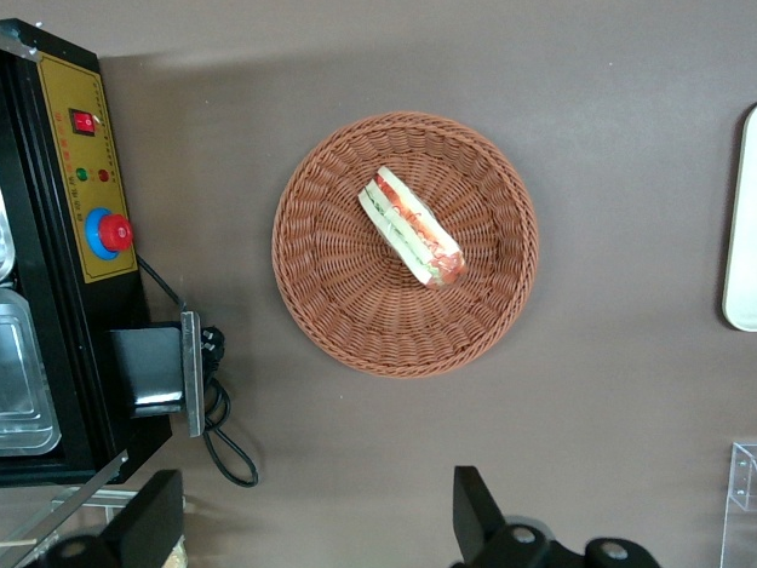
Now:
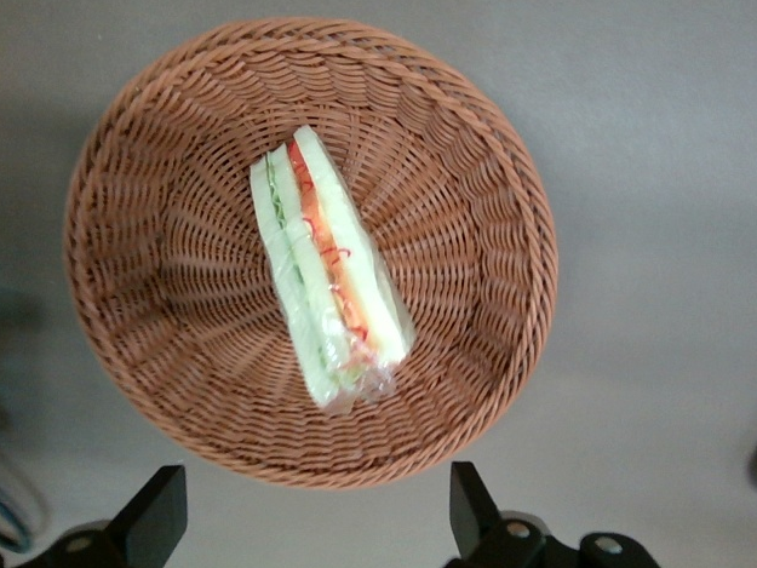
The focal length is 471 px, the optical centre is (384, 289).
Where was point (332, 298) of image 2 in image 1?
[417, 236]
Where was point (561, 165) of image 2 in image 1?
[522, 153]
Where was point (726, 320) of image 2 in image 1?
[655, 216]
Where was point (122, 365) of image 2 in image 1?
[309, 320]
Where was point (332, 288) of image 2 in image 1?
[416, 232]
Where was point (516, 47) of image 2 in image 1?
[479, 101]
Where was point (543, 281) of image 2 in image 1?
[526, 212]
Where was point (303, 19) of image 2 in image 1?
[372, 116]
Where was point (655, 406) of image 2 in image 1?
[633, 284]
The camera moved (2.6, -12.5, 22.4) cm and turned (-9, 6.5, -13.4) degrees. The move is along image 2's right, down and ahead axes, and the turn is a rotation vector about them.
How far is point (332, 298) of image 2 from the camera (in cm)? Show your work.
Same point in image 1: (417, 236)
Lens distortion: small
Corrected for the turn = (417, 236) rotated by (9, -6.5, 13.4) degrees = (385, 163)
Shift in y = 163 - 298 = -135 px
Pixels from centre = 163 - 289 = -126 px
Depth = (focal length × move down - pixels from centre × move ahead) / shift = (471 × (-12.5) - (-126) × 22.4) / (-135) = (-5887.5 - (-2822.4)) / (-135) = -3065.1 / (-135) = 22.7 cm
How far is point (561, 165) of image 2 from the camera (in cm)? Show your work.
Same point in image 1: (522, 153)
Lens distortion: small
Corrected for the turn = (522, 153) rotated by (9, -6.5, 13.4) degrees = (509, 106)
Shift in y = 106 - 165 = -59 px
Pixels from centre = 106 - 289 = -183 px
Depth = (focal length × move down - pixels from centre × move ahead) / shift = (471 × (-12.5) - (-183) × 22.4) / (-59) = (-5887.5 - (-4099.2)) / (-59) = -1788.3 / (-59) = 30.3 cm
